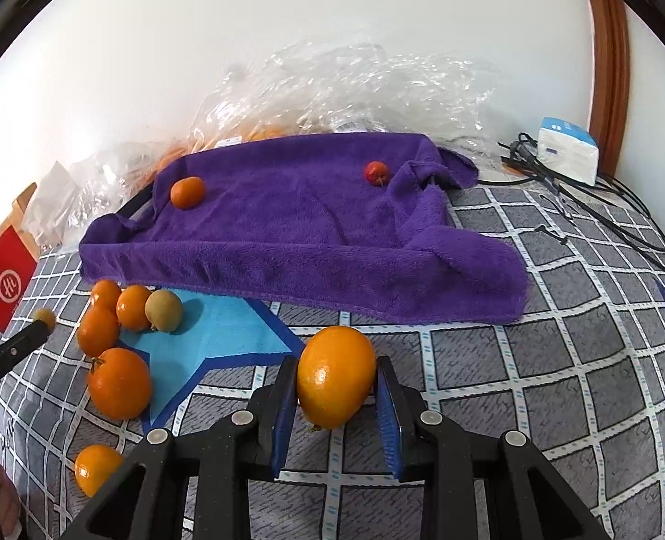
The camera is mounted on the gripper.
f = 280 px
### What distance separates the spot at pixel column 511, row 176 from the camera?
10.2 in

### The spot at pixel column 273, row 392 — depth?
3.4 in

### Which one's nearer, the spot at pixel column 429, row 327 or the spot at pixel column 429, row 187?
the spot at pixel column 429, row 327

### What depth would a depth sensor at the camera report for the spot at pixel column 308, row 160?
12.0 in

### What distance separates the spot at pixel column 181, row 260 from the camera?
6.7 in

